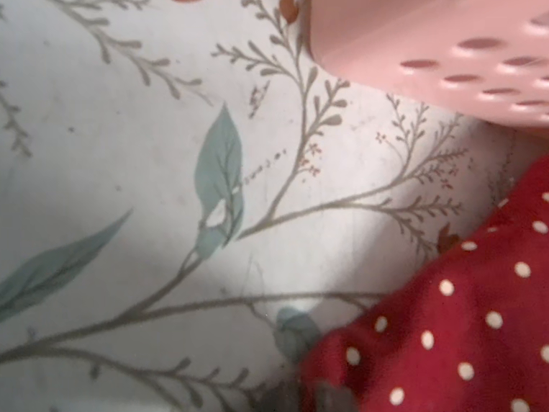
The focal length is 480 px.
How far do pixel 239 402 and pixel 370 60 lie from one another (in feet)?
0.233

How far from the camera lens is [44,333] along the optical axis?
83 millimetres

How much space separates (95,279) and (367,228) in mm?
64

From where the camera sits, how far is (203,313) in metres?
0.098

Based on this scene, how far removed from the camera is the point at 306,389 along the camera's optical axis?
0.335ft

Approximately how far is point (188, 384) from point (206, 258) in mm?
22

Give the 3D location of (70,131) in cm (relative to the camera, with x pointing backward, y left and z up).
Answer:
(-8.5, 3.5, 1.3)

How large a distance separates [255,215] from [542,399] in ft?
0.222

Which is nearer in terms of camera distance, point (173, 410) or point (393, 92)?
point (173, 410)

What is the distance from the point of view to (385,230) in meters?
0.124

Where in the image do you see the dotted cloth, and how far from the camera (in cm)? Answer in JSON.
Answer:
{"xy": [545, 381], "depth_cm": 10.1}

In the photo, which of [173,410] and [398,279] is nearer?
[173,410]

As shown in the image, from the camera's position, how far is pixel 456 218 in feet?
0.459

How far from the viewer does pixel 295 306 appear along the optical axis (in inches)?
4.29

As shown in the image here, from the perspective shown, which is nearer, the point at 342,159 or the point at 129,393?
the point at 129,393

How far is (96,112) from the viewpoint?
0.088 metres

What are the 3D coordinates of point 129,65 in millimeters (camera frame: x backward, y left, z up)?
(-91, 27, 25)

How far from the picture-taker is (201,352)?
9.7 cm
